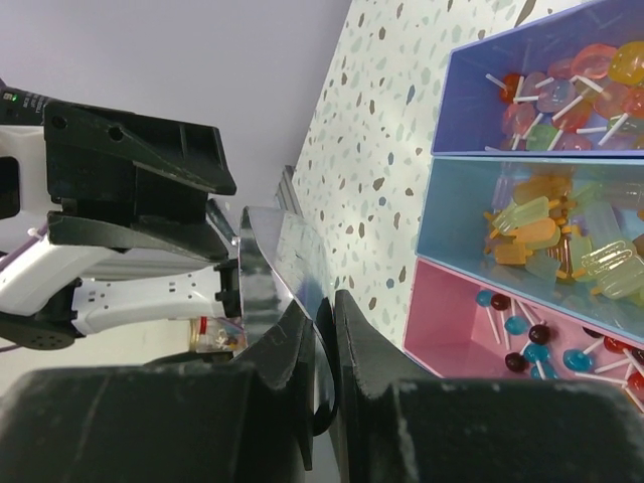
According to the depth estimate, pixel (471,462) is 1.1 inches from the camera.
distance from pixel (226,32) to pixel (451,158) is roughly 19.6 inches
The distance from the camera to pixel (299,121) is 29.3 inches.
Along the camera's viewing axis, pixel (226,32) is 23.9 inches out.
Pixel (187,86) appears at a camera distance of 25.5 inches.
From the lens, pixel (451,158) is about 10.5 inches away.
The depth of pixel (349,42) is 23.1 inches.
